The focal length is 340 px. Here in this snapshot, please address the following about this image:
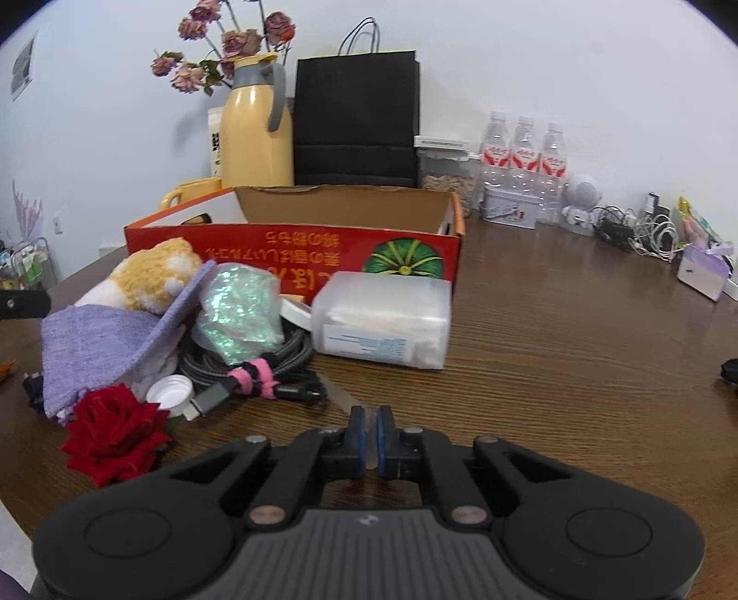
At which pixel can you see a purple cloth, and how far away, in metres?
(101,341), 0.156 metres

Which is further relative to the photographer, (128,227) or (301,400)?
(128,227)

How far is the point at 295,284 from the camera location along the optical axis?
27.0 centimetres

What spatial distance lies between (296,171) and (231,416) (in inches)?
24.15

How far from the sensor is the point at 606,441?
0.518 feet

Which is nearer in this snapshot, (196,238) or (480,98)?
(196,238)

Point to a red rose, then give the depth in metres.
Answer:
(113, 434), 0.119 metres

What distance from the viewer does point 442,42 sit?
0.525 metres

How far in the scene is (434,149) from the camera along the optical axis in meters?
0.540

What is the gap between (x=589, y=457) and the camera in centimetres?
15.0

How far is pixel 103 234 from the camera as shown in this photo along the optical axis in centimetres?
100.1

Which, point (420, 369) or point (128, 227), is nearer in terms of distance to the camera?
point (420, 369)

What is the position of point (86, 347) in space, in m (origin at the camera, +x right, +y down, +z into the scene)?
(-0.161, 0.008, 0.146)

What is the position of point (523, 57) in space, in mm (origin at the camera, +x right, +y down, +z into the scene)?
(326, -584, 497)

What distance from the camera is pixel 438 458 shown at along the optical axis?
0.261 ft

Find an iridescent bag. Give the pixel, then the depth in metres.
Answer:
(240, 314), 0.189 metres

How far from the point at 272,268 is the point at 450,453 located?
0.224m

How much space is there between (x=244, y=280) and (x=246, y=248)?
0.081 meters

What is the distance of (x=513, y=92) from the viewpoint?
1.801 feet

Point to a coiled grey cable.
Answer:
(272, 364)

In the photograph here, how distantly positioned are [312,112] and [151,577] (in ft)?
2.412

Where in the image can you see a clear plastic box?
(387, 323)
